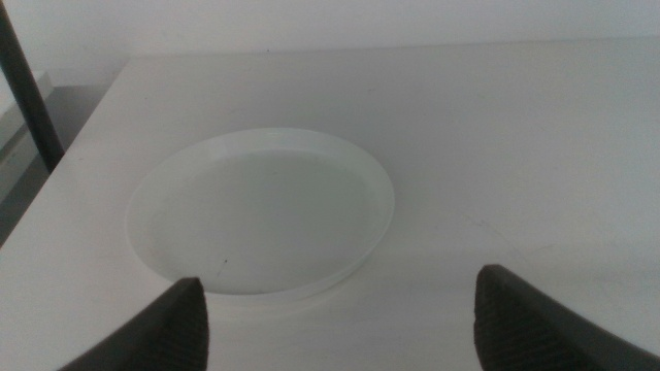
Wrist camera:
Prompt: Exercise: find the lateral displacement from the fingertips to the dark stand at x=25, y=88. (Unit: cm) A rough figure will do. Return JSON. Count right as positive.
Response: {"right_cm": -25}

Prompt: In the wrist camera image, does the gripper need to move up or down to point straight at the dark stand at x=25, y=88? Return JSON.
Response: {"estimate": "up"}

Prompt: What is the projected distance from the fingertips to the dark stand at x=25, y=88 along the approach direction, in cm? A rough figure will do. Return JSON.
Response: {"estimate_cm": 28}

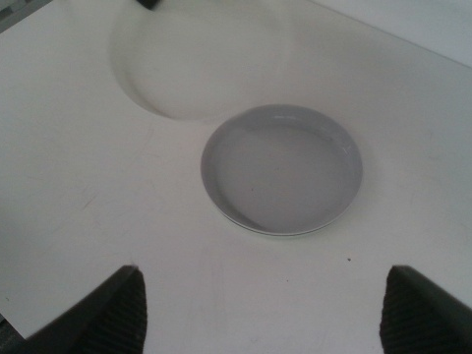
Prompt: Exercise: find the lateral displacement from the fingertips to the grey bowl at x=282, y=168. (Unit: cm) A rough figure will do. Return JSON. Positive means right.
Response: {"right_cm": 4}

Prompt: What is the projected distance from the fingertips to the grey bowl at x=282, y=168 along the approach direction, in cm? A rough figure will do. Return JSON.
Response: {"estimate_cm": 39}

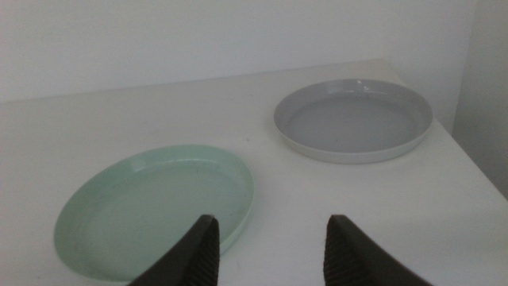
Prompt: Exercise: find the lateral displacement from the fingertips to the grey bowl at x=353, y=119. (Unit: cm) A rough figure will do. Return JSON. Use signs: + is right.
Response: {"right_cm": 12}

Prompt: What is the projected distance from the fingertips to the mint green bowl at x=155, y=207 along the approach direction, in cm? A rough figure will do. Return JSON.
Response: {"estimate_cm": 21}

